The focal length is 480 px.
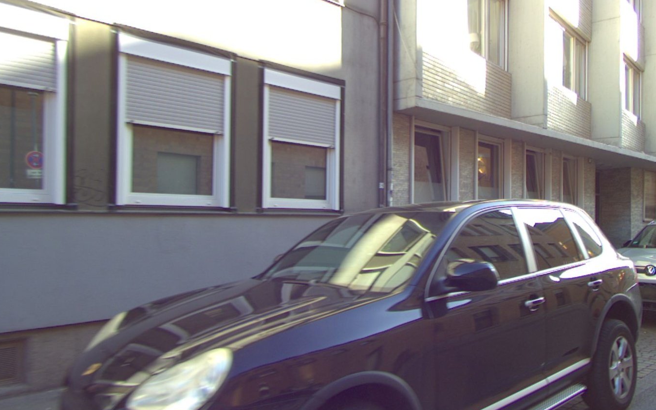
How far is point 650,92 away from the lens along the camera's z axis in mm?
13744

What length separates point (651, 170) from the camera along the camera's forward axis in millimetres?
14579

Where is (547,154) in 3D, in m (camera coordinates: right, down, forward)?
(4.86, -1.08, 10.51)

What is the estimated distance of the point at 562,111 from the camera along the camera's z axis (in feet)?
32.7

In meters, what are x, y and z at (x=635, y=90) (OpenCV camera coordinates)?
(8.71, -3.11, 13.31)

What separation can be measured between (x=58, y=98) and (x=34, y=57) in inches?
14.3

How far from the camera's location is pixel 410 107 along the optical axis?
7.02 metres

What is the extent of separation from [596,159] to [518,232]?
1044 centimetres

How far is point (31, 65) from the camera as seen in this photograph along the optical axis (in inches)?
168

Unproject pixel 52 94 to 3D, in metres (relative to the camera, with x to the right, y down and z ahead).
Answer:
(-2.46, -0.95, 4.44)

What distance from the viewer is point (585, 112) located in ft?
36.6

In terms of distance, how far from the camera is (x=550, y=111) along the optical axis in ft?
31.3

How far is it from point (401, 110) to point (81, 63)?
4.22 m

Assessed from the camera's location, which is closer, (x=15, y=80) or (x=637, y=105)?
(x=15, y=80)

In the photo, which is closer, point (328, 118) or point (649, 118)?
point (328, 118)

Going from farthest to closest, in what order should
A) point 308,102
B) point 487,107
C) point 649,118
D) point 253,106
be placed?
point 649,118 → point 487,107 → point 308,102 → point 253,106

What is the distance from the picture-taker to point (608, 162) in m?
13.1

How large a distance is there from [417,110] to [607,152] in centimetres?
702

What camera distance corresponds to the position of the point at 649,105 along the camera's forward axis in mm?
13773

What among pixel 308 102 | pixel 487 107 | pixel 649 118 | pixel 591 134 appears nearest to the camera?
pixel 308 102

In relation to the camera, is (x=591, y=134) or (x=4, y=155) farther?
(x=591, y=134)

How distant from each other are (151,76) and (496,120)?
552 centimetres

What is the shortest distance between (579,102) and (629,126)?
2487 millimetres
